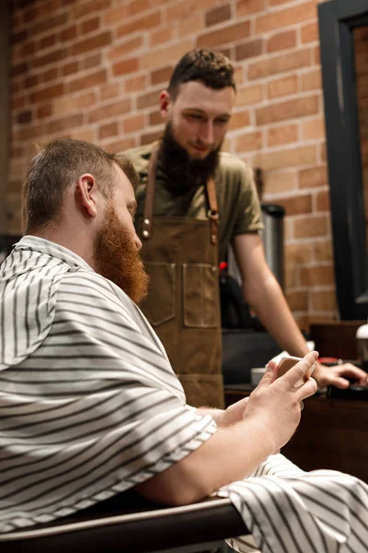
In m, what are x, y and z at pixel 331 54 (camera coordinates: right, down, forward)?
(0.56, -0.84, 2.71)

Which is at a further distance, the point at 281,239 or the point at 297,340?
the point at 281,239

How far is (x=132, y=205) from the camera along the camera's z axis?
51.5 inches

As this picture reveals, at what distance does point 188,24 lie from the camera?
331 centimetres

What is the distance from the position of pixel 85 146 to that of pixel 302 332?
1.55 m

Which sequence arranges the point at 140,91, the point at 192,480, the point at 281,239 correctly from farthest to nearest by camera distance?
the point at 140,91 → the point at 281,239 → the point at 192,480

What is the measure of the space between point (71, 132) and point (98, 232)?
275 centimetres

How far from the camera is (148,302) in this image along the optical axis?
2148 mm

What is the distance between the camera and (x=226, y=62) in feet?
6.98

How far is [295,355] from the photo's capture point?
2.14 meters

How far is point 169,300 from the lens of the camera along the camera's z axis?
2.16 meters

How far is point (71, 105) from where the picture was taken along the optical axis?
3.84 metres

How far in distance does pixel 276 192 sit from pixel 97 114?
121 cm

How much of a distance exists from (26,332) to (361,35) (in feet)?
7.02

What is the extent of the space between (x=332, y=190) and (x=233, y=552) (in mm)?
1783

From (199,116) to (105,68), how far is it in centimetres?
173

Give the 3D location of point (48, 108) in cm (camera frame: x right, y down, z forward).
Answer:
(-76, -93, 397)

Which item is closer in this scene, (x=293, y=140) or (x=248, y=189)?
(x=248, y=189)

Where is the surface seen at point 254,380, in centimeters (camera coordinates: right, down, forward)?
(20, 30, 207)

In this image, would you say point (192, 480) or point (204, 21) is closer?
point (192, 480)

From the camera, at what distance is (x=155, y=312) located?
2.15 metres

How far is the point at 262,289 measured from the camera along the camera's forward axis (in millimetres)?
2221

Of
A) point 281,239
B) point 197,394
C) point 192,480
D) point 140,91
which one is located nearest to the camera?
point 192,480
